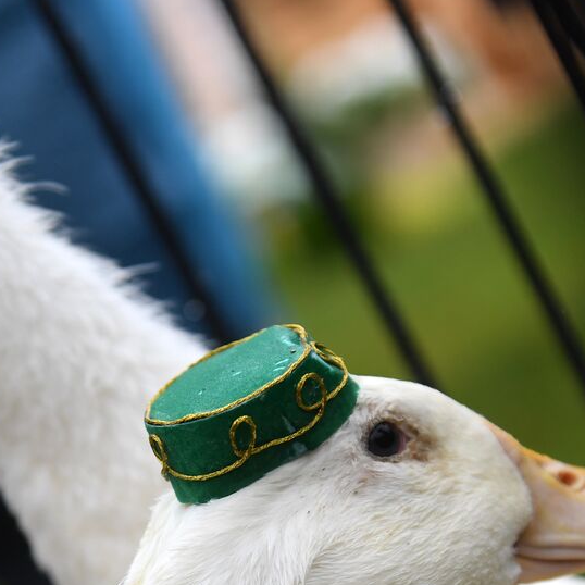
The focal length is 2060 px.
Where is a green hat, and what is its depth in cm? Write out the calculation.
Location: (247, 411)
Edge pixels: (159, 460), (341, 360)
Size in pixels = √((341 − 159)² + (460 − 360)²) = 208 px
Physical size ≈ 5.0 cm
Depth = focal length × physical size / size in pixels = 2060 × 5.0 / 208 = 49.5 cm
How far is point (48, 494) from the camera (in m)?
0.657
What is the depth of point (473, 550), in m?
0.523
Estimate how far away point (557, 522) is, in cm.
54.1
